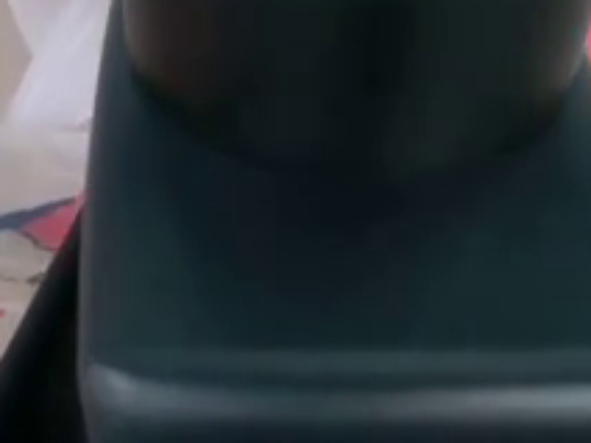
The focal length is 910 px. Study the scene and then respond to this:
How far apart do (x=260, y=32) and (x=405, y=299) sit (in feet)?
0.062

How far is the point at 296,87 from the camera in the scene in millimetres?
59

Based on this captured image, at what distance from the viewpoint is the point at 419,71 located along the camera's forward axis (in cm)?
5.8

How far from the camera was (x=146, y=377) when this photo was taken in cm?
5.2

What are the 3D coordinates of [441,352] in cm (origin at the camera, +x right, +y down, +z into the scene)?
(0.8, 0.8, 5.4)

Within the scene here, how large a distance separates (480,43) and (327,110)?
1.0 cm

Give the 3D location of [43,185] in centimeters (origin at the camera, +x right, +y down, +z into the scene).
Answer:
(-6.5, -0.9, 22.9)

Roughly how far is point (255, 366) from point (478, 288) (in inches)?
0.58

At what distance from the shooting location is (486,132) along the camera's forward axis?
0.062 metres

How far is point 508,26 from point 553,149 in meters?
0.010

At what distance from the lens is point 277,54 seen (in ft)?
0.191

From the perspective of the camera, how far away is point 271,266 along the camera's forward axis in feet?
0.187

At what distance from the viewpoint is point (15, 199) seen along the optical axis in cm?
22.4

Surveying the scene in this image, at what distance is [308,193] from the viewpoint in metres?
0.061

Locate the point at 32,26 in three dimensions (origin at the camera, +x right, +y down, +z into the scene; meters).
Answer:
(-0.075, -0.055, 0.255)

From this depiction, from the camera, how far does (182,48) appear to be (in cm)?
6.1
